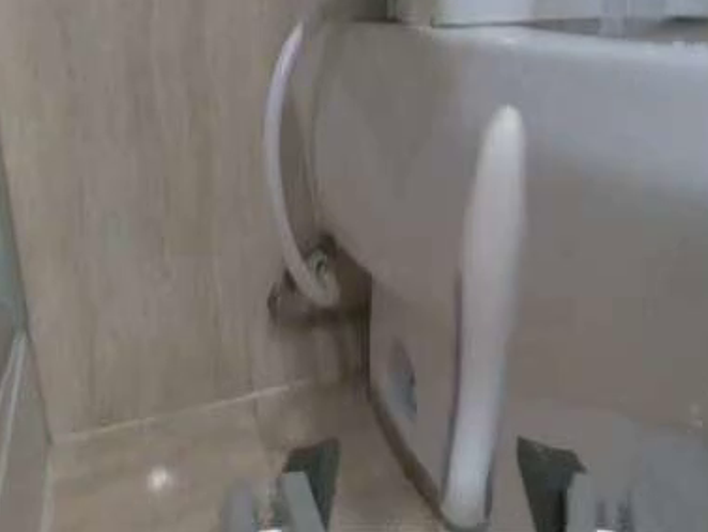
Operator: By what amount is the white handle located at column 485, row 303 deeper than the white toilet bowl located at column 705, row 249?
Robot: 9.9 cm
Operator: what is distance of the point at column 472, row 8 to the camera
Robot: 50.1 cm
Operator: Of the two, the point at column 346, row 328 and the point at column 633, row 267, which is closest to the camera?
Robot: The point at column 633, row 267
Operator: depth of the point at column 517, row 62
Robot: 40.9 cm
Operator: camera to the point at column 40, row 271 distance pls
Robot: 80.6 cm
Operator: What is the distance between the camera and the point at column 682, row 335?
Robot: 37.5 cm
